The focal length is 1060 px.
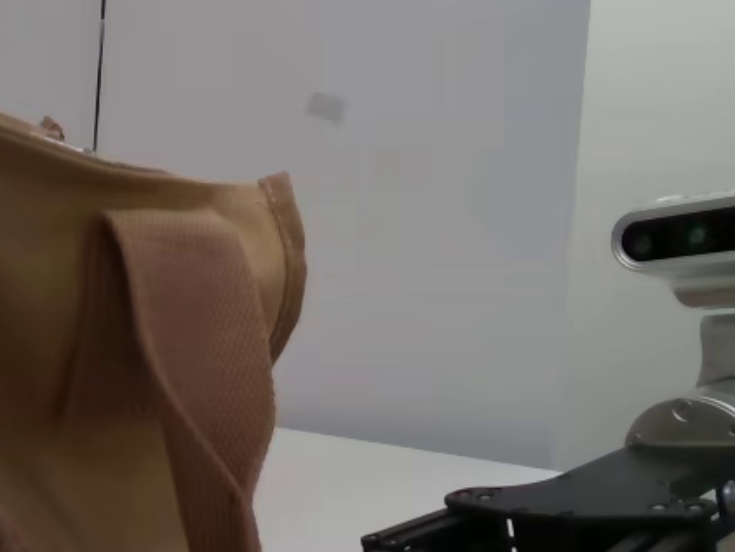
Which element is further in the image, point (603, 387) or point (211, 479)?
point (603, 387)

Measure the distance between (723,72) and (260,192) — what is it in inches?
60.01

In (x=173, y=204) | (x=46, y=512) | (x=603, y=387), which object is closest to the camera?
(x=46, y=512)

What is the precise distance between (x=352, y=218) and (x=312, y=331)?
108 mm

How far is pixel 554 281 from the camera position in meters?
0.898

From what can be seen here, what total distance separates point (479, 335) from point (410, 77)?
229 millimetres

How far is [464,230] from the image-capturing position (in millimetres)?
912

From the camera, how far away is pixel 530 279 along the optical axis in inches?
35.55

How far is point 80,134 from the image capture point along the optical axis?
94.8 cm

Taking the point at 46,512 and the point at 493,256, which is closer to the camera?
the point at 46,512

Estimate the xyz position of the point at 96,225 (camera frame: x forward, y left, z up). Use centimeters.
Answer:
(29.9, 7.7, 1.4)

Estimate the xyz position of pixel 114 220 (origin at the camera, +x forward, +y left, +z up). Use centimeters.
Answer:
(29.7, 7.2, 1.6)

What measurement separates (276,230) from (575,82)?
0.568 m

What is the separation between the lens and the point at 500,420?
36.26 inches

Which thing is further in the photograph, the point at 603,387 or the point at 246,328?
the point at 603,387

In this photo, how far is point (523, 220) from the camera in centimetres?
90.0

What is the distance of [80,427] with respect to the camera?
0.302 m

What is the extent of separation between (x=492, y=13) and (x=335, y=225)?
0.738 ft

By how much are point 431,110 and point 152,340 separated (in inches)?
25.16

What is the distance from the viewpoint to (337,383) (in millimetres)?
950

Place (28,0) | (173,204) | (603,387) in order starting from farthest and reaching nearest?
(603,387) > (28,0) > (173,204)

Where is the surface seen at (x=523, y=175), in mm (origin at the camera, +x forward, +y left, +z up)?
(896, -130, 85)

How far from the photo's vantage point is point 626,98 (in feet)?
5.818
